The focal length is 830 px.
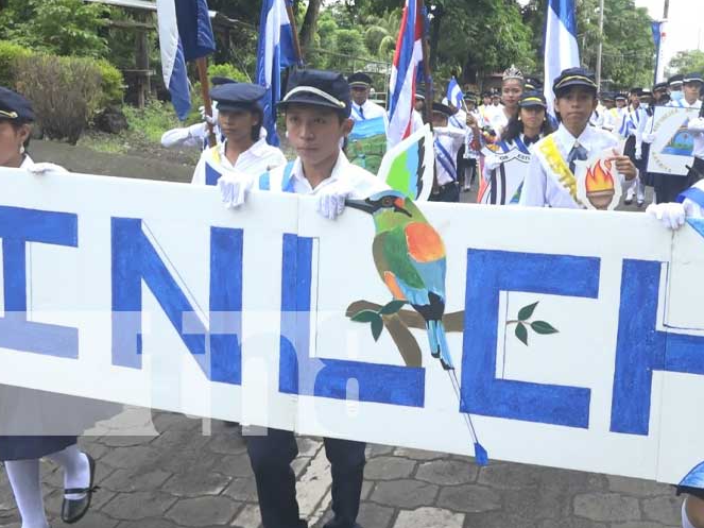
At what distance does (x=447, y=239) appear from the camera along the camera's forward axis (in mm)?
2563

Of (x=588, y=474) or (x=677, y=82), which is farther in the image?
(x=677, y=82)

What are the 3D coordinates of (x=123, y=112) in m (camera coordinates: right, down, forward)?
(-4.36, -2.90, 15.90)

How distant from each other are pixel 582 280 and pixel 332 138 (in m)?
1.11

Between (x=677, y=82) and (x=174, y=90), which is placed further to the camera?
(x=677, y=82)

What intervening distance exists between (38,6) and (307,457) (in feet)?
46.0

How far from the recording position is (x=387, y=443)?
9.03 ft

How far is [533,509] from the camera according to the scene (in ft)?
11.7

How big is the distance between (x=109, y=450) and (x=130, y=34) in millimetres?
17237

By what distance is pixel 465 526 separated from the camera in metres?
3.41

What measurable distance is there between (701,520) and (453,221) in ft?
3.94

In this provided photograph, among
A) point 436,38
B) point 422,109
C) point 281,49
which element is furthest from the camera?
point 436,38

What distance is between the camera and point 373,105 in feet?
29.5

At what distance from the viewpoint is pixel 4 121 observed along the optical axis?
10.9 ft

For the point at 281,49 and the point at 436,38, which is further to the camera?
the point at 436,38

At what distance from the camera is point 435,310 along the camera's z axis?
2.61 meters

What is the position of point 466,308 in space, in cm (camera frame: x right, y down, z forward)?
(35, 14, 258)

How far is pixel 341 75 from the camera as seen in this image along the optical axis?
9.96 feet

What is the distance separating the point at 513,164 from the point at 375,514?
2877mm

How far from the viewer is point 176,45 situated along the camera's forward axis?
4.76m

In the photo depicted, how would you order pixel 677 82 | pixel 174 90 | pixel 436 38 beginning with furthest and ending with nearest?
pixel 436 38
pixel 677 82
pixel 174 90

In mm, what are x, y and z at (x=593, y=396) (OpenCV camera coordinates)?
(725, 399, 2515)

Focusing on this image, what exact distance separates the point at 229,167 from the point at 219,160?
0.08 metres
